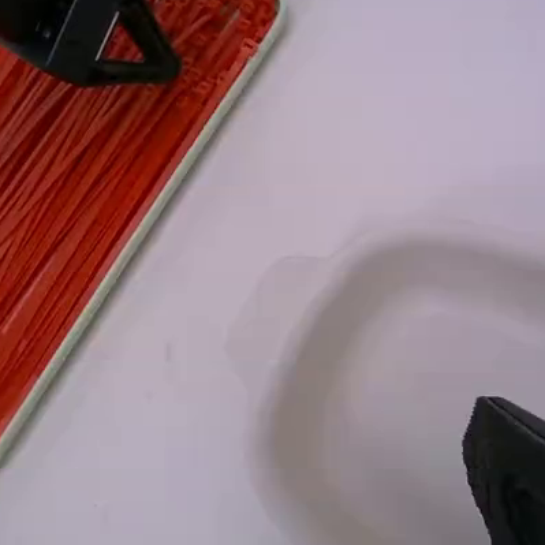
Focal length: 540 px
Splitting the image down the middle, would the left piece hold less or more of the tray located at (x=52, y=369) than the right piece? more
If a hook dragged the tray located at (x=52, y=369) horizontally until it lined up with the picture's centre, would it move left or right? right
